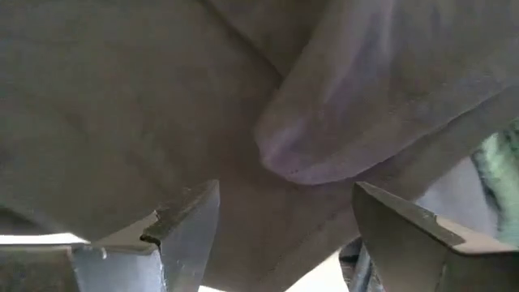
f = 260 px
- How far off is the cloth at pixel (143, 81) from whoever took this picture? Tell me briefly.
- Depth: 135 millimetres.
- Left or right: which way must the jaws travel to line up with the cloth at pixel (143, 81)? Tell me briefly.
- Left.
- How far above or below the gripper's pointing line is the cloth at pixel (143, 81) in the wrist camera image? Tell me briefly.
- 40 millimetres up.
